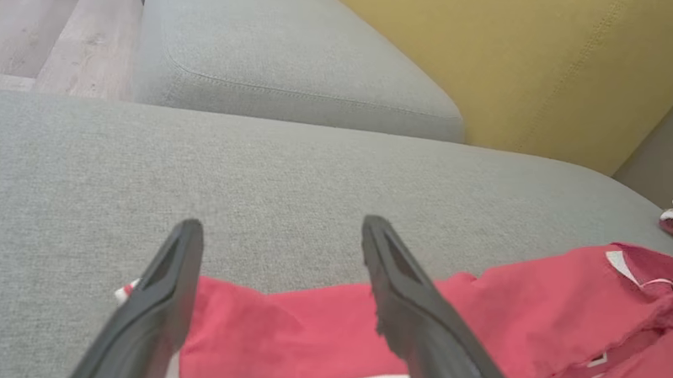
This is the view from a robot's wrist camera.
1. Please tell me the depth of the point at [644, 264] as seen from the camera.
0.348 m
2. Depth estimate for the point at [173, 151], please.
0.306 m
3. Which of the point at [621, 123] and the point at [508, 163] is at the front, depth-wise?
the point at [508, 163]
4. Range to the point at [403, 141]?
0.487 m
5. Which one's further back, the point at [125, 180] or the point at [370, 94]?
the point at [370, 94]
6. Estimate the true distance between the point at [621, 123] and the point at [125, 180].
0.840 m
